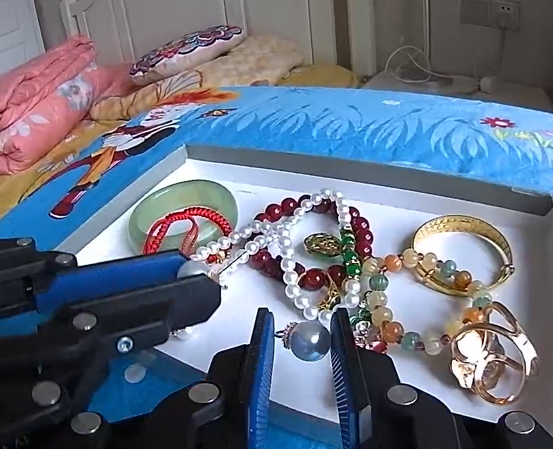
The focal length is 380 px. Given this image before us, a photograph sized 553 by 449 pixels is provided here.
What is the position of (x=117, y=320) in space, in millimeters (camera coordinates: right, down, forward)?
(-46, 27, 101)

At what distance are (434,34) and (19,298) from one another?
1144mm

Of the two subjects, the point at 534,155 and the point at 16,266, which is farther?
the point at 534,155

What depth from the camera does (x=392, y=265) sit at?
0.628ft

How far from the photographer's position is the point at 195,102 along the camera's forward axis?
51.2cm

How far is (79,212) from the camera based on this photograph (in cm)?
31.9

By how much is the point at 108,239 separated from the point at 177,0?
52.32 inches

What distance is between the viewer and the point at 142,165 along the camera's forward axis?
1.207 feet

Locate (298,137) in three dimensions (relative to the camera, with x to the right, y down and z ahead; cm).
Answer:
(2.1, -8.4, 36.4)

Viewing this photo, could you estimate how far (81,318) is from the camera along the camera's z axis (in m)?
0.092

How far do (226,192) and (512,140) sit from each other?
0.898ft

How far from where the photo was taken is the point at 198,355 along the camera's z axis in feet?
0.592

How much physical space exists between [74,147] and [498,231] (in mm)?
1056

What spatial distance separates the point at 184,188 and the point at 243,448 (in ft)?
0.758

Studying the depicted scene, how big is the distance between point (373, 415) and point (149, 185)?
255 mm

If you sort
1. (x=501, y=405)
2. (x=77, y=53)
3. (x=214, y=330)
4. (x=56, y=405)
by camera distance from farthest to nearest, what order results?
(x=77, y=53) → (x=214, y=330) → (x=501, y=405) → (x=56, y=405)

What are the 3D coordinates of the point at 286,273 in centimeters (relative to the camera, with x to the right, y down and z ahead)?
(0.5, 2.5, 19.5)

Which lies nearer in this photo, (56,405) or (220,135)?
(56,405)

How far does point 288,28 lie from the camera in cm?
112.2

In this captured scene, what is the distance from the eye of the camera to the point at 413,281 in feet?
0.643

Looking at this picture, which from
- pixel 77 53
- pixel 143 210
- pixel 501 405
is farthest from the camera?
pixel 77 53

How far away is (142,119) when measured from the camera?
19.39 inches

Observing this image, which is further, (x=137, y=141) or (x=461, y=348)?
(x=137, y=141)
